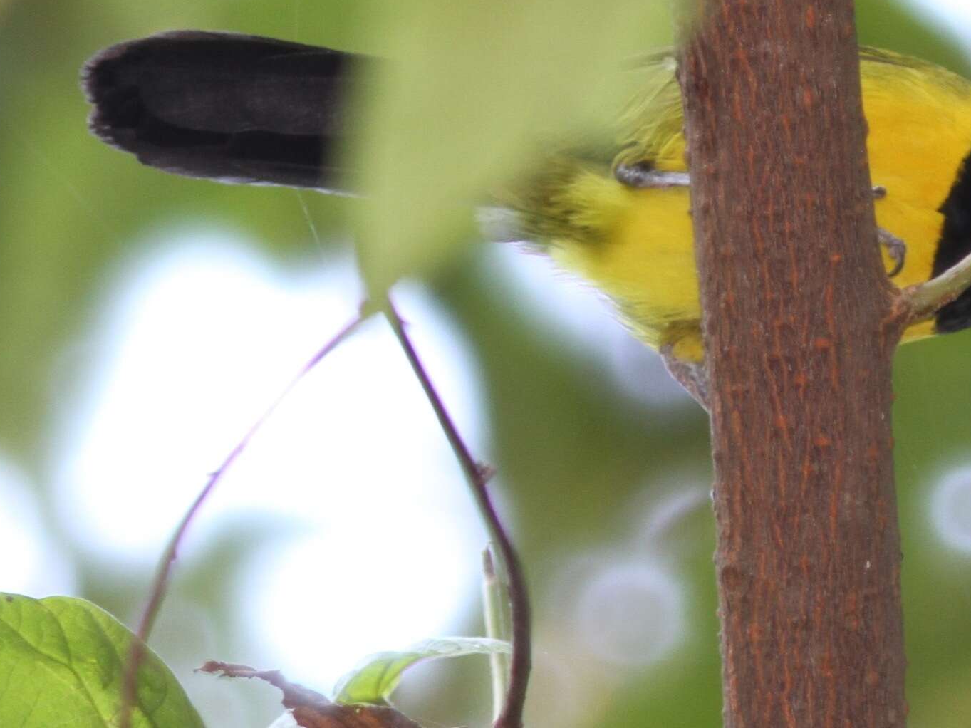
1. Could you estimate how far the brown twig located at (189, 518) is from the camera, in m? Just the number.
0.311
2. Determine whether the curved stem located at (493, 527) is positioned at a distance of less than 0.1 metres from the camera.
no
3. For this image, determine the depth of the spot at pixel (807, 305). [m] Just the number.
0.463
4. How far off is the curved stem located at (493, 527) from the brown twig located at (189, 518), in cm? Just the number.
4.9
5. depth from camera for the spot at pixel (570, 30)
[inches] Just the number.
9.7
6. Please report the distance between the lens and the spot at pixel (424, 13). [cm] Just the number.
24.5
